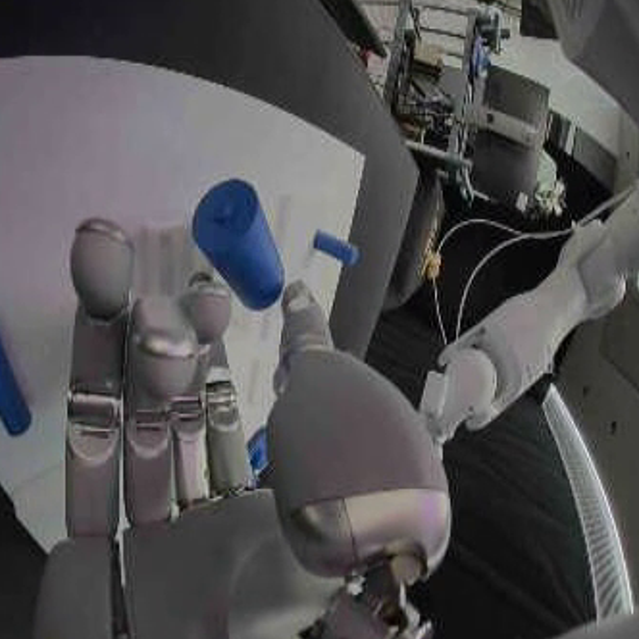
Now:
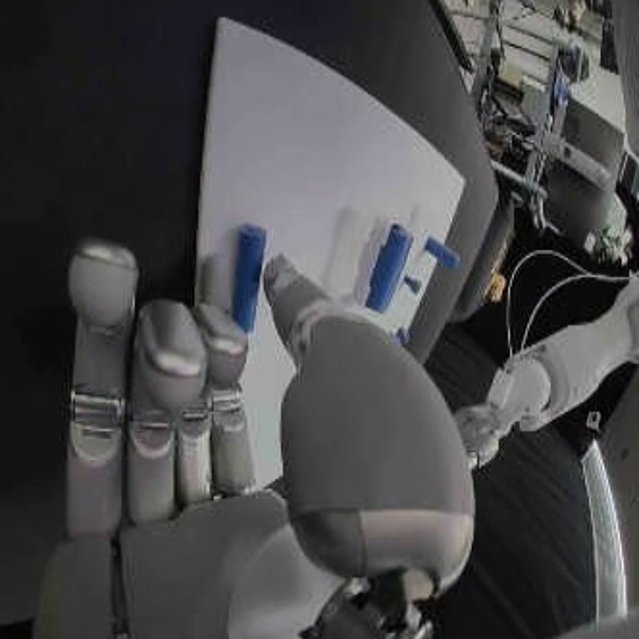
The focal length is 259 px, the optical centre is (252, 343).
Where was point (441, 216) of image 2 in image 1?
[337, 205]
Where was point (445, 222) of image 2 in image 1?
[347, 212]
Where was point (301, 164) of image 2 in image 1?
[44, 203]
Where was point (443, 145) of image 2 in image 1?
[322, 117]
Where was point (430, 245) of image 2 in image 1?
[320, 243]
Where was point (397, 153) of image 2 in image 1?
[230, 135]
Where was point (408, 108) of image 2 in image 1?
[243, 73]
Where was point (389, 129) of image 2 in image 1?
[206, 107]
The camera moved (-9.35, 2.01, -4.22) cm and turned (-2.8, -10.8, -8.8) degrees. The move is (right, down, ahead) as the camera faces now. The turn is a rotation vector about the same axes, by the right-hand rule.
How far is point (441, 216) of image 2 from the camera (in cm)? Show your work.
Same point in image 1: (337, 205)
Lens distortion: too large to triangulate
Depth by eye ~ 28.1 cm
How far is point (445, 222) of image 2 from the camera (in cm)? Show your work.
Same point in image 1: (347, 212)
Lens distortion: too large to triangulate
Depth by eye ~ 29.8 cm
